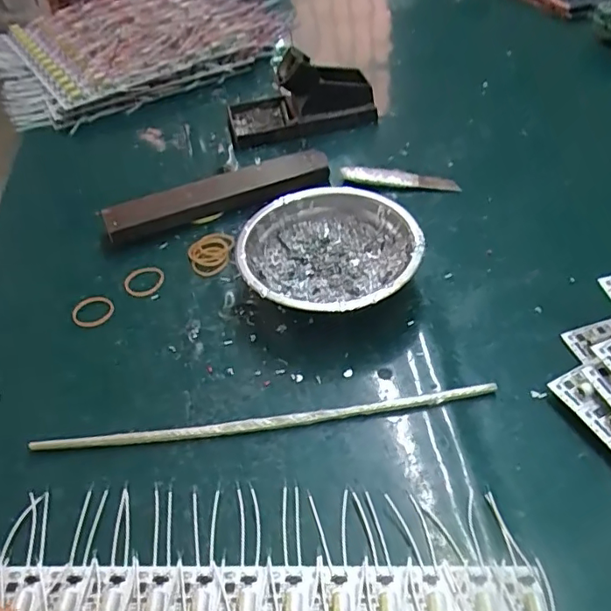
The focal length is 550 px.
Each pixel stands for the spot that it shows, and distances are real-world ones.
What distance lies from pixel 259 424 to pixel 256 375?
39 millimetres

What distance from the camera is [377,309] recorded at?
389mm

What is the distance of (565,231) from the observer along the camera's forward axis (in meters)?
0.424

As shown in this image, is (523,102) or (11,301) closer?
(11,301)

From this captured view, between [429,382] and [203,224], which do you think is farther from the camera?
[203,224]

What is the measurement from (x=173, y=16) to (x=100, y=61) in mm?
116

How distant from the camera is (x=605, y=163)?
49.5cm

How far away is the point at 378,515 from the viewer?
0.950 feet

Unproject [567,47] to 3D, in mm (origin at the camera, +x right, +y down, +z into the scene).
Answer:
(292, -287, 616)

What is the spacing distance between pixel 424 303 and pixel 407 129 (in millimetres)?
218

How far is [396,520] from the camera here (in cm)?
28.7

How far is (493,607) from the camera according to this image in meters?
0.255

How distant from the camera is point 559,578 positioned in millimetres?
266

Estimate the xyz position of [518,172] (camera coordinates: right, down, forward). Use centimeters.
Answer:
(18.7, -11.6, 48.5)

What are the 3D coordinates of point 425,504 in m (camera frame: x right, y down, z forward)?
(0.064, 0.106, 0.294)

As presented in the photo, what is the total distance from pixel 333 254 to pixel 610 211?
231 millimetres

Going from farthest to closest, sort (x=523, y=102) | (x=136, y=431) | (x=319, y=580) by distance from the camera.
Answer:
(x=523, y=102) > (x=136, y=431) > (x=319, y=580)

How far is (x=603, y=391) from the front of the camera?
1.016 ft

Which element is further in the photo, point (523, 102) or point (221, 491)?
point (523, 102)

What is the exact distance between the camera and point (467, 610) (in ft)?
0.845

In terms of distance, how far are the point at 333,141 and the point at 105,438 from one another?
1.128 feet

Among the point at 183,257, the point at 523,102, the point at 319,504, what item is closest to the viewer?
the point at 319,504

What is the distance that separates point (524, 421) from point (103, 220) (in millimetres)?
354
